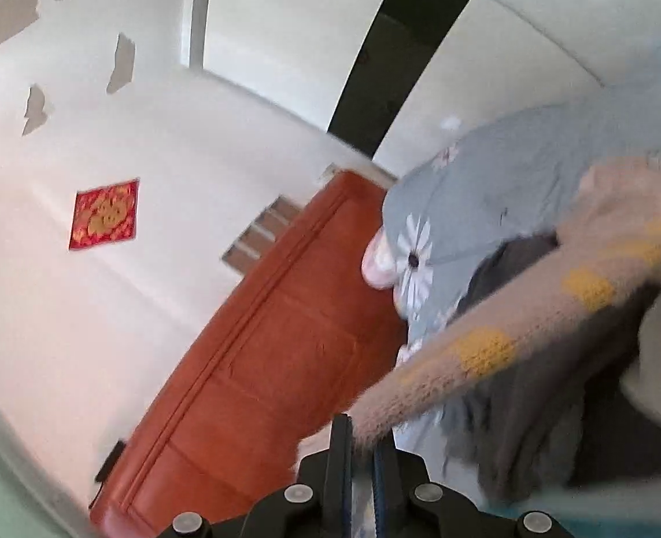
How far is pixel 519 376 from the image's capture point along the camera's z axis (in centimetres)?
29.3

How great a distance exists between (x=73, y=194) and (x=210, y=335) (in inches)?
41.85

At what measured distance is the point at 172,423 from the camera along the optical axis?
966 mm

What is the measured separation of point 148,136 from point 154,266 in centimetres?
76.1

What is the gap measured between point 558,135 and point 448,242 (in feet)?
1.420

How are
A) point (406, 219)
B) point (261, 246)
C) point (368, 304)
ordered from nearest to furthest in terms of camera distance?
point (406, 219)
point (368, 304)
point (261, 246)

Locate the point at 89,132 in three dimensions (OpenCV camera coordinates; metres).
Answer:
(-1.307, -0.809, 1.510)

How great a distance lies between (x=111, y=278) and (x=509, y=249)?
140.7 cm

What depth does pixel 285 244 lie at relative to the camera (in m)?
1.349

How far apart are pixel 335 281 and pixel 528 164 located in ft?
2.531

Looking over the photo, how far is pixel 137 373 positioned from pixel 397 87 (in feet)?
5.169

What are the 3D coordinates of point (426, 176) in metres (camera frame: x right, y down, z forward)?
(0.265, -0.268, 0.962)

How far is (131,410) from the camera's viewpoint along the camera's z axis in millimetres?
1076

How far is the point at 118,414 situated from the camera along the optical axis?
1.056m

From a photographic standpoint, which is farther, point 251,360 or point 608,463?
point 251,360

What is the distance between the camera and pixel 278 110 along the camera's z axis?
186.0cm

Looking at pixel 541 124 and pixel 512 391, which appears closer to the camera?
pixel 512 391

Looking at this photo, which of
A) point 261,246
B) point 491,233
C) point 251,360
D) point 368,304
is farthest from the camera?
point 261,246

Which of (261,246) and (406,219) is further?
(261,246)

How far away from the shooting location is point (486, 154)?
84.3cm

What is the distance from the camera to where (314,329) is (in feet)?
3.865

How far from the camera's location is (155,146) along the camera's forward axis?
1573 millimetres

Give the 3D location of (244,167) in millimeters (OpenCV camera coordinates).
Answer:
(-412, -501, 1639)
